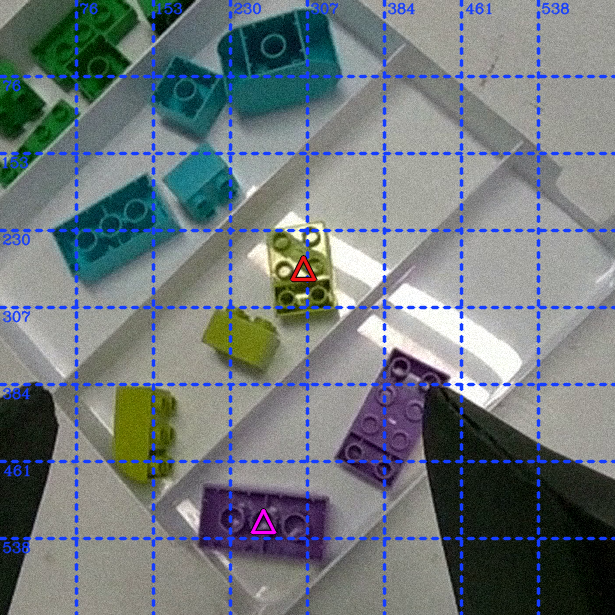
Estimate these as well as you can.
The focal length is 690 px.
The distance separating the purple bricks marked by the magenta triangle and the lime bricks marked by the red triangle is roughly 5 in.
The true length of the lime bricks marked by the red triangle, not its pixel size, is 2 in.
